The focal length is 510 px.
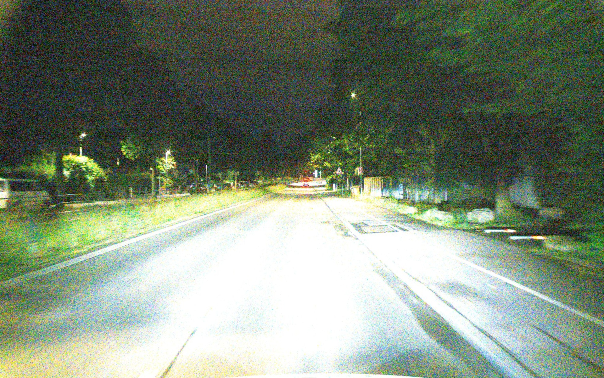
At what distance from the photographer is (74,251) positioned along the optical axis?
1022 centimetres

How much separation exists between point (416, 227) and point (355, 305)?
1001 cm

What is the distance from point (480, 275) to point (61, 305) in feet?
19.6

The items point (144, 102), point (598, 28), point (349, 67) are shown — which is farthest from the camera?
point (144, 102)

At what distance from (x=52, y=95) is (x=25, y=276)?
23.9m

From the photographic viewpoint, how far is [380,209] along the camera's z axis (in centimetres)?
2643

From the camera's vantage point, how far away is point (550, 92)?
6648 millimetres

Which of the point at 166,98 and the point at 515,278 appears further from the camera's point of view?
the point at 166,98

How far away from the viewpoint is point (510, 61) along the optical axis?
6.59 meters

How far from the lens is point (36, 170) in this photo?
39.9 m

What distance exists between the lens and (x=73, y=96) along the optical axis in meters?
30.5

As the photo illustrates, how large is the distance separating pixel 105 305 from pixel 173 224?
1110 cm

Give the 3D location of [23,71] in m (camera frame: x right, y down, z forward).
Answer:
(-15.90, -6.10, 28.47)

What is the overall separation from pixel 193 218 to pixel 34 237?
9.95 m

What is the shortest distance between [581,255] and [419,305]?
14.0 feet

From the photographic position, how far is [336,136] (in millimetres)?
55238

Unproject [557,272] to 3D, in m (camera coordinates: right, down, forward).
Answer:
(3.89, 1.28, 7.88)

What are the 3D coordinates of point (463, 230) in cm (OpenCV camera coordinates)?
(449, 122, 1454)

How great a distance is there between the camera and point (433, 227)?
15.9 m

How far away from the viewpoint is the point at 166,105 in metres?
49.0

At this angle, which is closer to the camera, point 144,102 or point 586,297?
point 586,297

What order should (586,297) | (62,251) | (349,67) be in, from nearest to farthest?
(586,297)
(62,251)
(349,67)
